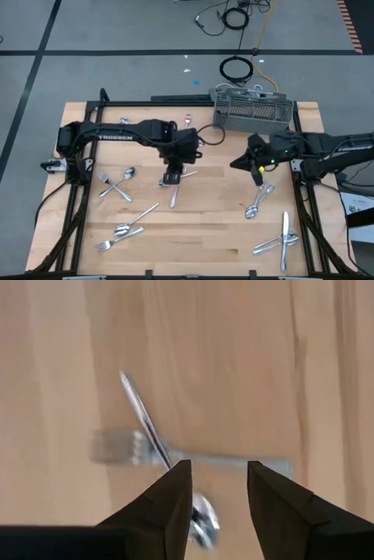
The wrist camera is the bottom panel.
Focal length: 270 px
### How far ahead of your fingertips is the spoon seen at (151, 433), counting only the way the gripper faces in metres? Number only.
0.123

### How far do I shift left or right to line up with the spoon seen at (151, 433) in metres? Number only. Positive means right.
-0.052

